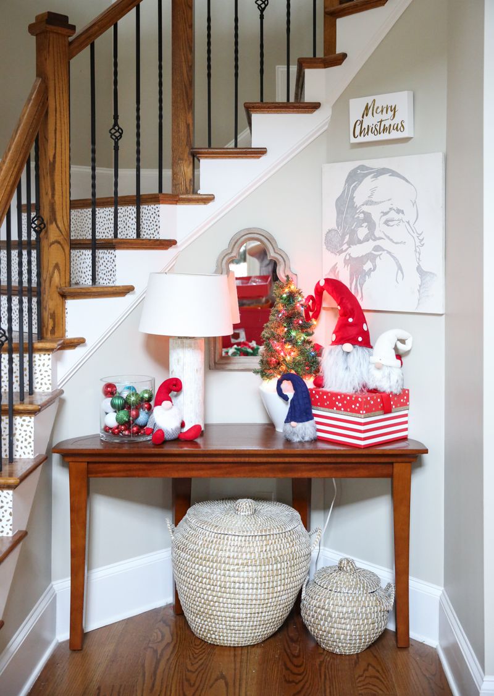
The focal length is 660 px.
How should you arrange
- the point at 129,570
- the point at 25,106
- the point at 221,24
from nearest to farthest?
the point at 25,106 → the point at 129,570 → the point at 221,24

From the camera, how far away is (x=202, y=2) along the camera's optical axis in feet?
11.8

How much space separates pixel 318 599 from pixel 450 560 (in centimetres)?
50

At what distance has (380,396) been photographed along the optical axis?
7.80ft

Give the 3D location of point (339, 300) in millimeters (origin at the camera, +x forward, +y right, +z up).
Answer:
(2518, 356, 181)

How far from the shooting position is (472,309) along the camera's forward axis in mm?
2070

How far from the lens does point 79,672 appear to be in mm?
2262

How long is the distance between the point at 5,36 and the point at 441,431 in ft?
10.0

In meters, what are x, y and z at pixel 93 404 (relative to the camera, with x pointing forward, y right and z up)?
(2.55, -0.60, -0.22)

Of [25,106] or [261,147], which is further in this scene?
[261,147]

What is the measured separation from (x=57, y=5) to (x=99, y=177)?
948 millimetres

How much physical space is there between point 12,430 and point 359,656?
146 centimetres

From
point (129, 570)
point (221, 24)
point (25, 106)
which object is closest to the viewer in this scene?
point (25, 106)

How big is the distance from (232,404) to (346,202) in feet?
3.13

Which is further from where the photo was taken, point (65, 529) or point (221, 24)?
point (221, 24)

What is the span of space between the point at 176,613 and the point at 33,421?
42.7 inches

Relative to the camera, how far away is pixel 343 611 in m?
2.31

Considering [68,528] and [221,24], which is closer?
[68,528]

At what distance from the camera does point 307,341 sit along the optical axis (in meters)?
2.55

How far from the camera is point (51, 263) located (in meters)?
2.42

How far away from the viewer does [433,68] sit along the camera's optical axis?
2402mm

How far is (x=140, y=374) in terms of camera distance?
8.77 ft

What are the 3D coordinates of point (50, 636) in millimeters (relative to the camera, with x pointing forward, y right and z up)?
(2420, -724, -1063)
